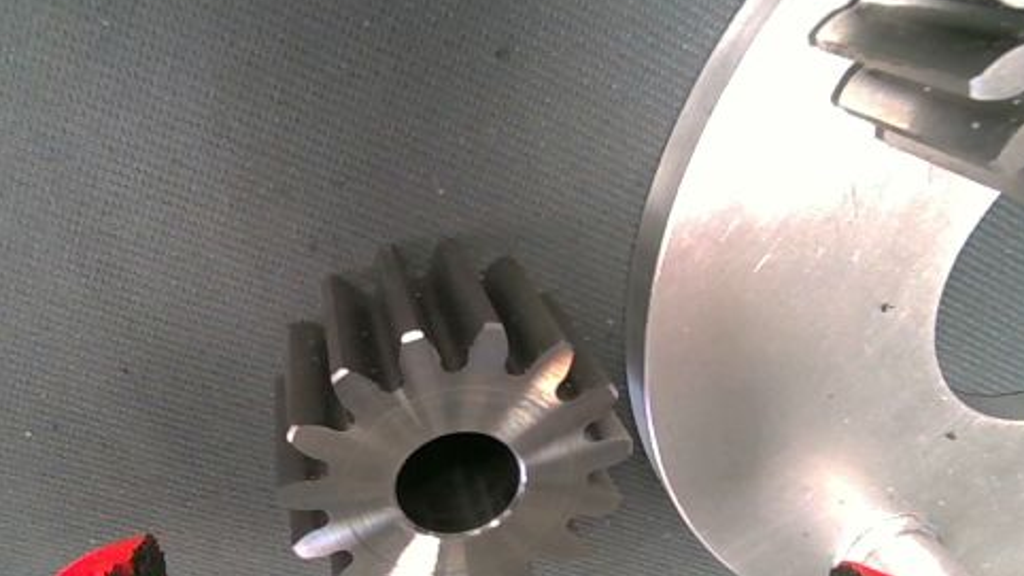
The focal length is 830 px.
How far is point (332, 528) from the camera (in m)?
0.098
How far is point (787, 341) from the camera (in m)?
0.114
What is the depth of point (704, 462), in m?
0.123
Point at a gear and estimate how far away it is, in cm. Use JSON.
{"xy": [451, 428], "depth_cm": 9.4}
